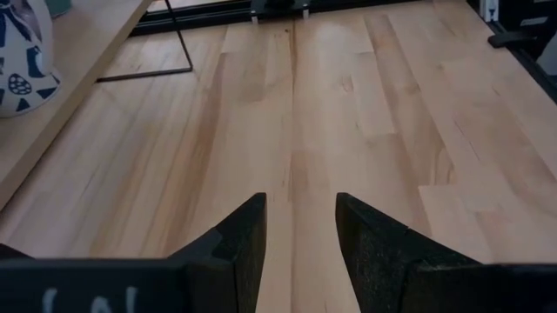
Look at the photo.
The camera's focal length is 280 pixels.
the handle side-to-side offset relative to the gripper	left by 21 cm
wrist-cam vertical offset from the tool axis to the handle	up by 5 cm
